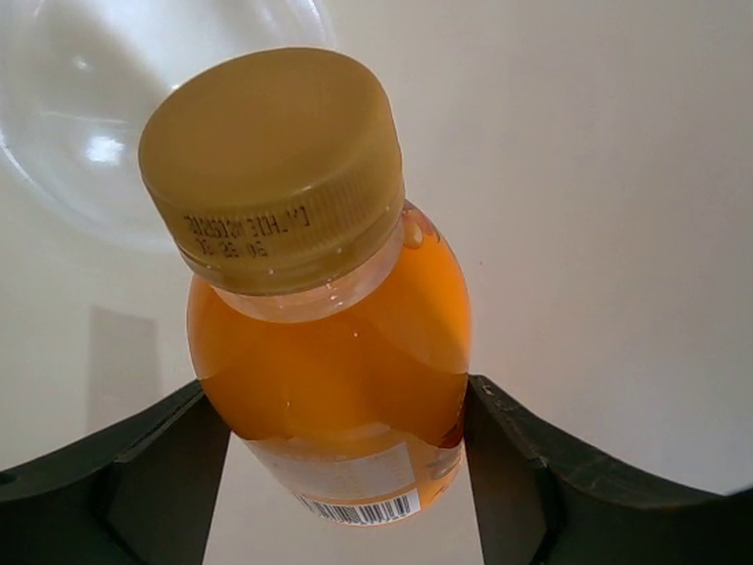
[request] To crop the labelled bottle at pixel [328, 311] out of the photo while keeping the satin gold ribbed cap at pixel [270, 155], which edge should you trim from: top or bottom?
[reply] Bottom.
[request] Reading the picture as a north-up map, is the labelled bottle at pixel [328, 311] further north than the satin gold ribbed cap at pixel [270, 155]?
[reply] No.
